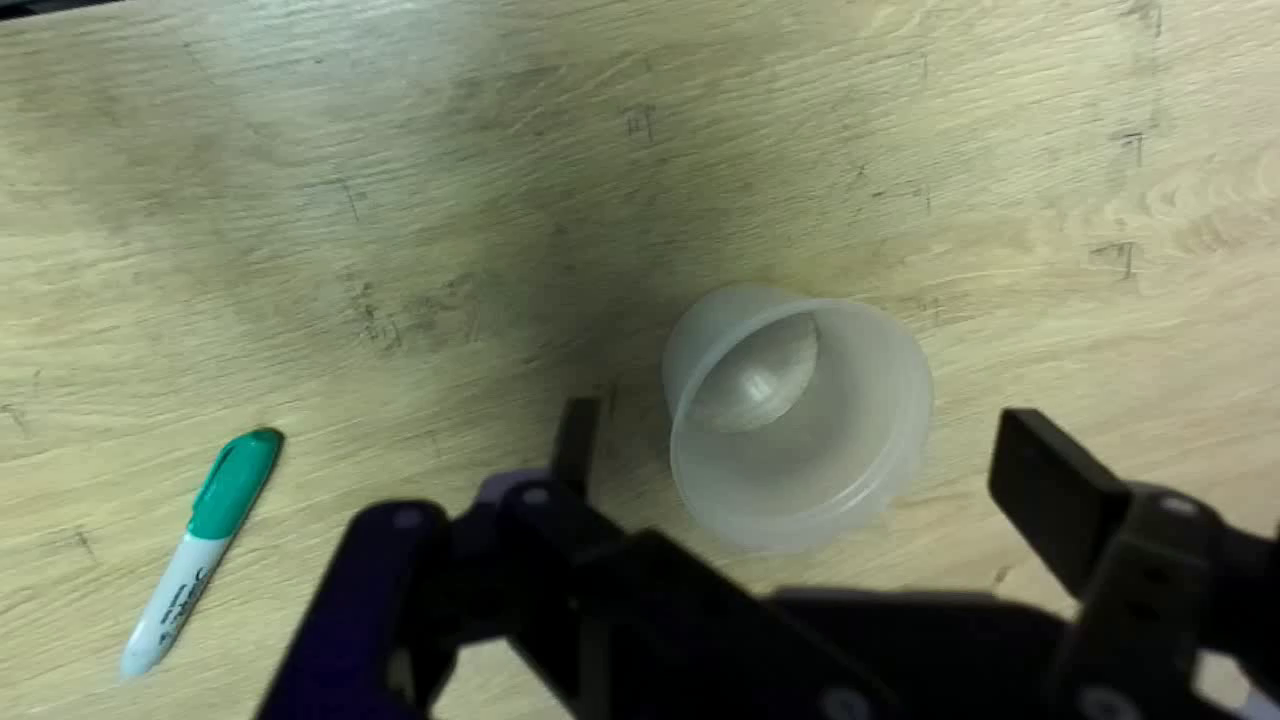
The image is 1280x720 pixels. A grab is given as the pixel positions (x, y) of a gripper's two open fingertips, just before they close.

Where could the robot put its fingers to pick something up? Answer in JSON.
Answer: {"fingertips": [[702, 554], [736, 432]]}

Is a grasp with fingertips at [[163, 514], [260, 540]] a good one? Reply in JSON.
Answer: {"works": true}

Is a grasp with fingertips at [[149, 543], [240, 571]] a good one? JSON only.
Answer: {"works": true}

